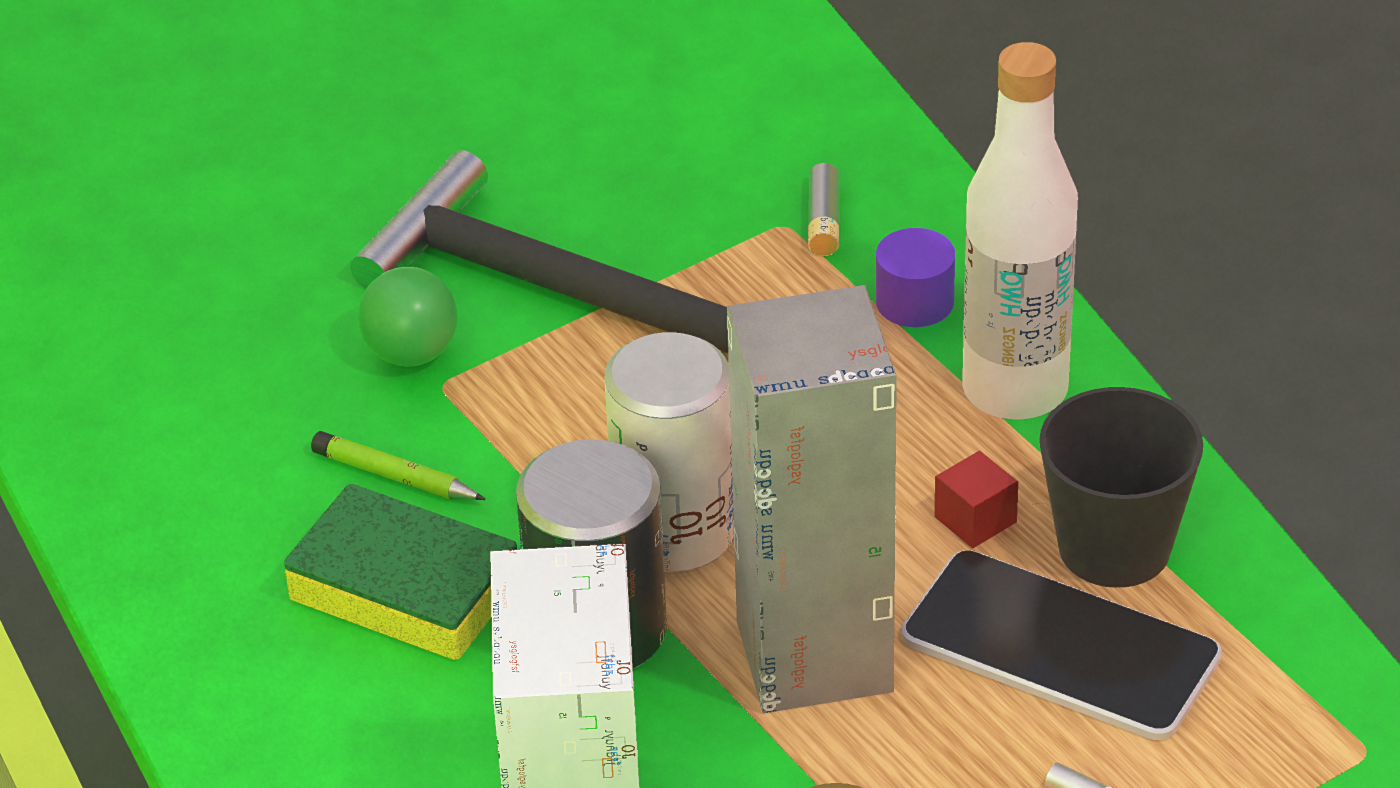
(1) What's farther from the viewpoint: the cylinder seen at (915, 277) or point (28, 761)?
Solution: cylinder seen at (915, 277)
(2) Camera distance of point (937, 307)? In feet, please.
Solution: 7.3
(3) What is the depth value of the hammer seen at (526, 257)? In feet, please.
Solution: 7.4
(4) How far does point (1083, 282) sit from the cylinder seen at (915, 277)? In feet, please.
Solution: 3.6
